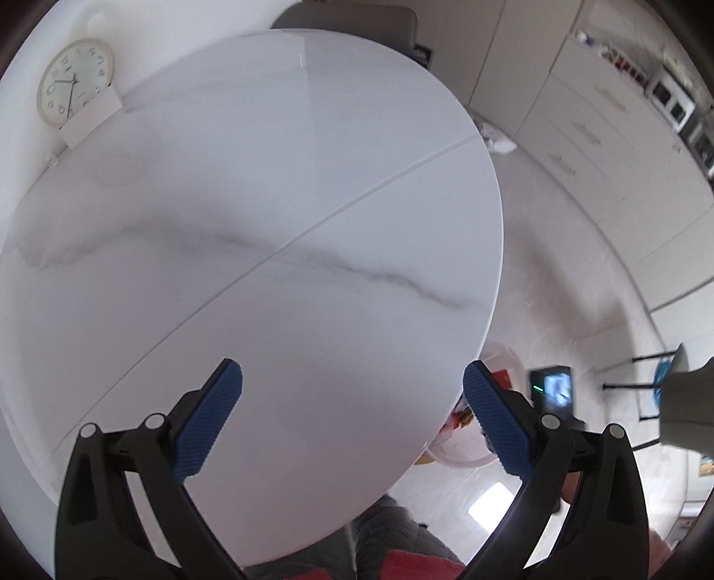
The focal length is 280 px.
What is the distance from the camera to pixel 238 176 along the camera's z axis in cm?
28.0

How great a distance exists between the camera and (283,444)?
0.637 feet

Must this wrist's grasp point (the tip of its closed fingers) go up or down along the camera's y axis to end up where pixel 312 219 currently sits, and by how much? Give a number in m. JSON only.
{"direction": "up", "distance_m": 0.106}

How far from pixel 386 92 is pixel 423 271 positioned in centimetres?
31.6

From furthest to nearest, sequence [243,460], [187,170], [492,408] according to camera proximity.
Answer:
[187,170] → [243,460] → [492,408]

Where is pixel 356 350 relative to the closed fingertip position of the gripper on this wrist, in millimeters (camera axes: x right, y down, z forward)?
(4, 13, 92)

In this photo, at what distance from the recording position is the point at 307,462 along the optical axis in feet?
0.623

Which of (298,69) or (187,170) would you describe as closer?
(187,170)

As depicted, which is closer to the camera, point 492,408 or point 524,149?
point 492,408

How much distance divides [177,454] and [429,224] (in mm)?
271

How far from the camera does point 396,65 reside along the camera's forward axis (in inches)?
15.51

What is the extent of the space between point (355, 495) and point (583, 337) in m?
1.418

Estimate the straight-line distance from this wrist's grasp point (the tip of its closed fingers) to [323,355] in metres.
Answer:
0.094

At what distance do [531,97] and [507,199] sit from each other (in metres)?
0.710

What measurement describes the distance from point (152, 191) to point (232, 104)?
0.633 ft

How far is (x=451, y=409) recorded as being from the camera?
21.0cm

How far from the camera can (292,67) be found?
1.250 feet

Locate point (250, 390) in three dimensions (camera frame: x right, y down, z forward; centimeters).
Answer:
(-8.4, 8.1, 20.7)

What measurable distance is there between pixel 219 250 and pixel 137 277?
0.352 feet

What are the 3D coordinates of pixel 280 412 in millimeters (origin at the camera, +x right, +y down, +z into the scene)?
(-58, 97, 203)

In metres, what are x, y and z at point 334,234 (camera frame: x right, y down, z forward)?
(-0.017, -0.054, 0.257)

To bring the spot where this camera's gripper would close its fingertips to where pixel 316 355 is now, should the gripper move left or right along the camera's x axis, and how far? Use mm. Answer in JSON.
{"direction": "left", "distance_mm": 29}

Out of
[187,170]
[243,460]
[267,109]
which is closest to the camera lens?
[243,460]

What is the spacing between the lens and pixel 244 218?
0.260m

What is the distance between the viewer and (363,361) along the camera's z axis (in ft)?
0.722

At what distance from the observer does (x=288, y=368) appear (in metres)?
0.215
